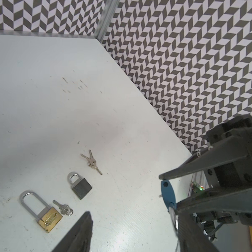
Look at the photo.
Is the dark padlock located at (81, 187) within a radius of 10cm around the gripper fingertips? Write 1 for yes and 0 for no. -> 0
